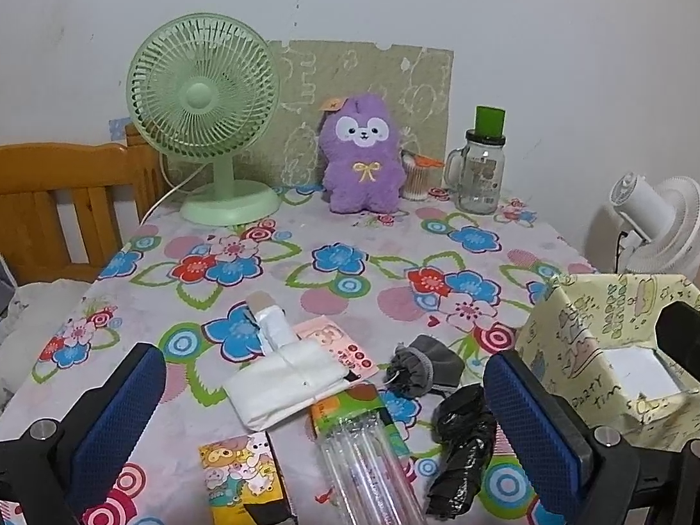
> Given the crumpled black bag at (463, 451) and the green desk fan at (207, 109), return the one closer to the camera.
Looks like the crumpled black bag.
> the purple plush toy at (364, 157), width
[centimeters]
Something like 13.6 centimeters.
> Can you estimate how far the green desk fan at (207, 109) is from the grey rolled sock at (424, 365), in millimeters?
The distance is about 405 millimeters.
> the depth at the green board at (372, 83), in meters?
It's about 0.700 meters away.
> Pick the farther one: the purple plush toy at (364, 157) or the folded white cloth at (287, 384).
The purple plush toy is the more distant one.
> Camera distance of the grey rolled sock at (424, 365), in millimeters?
Around 293 millimeters.
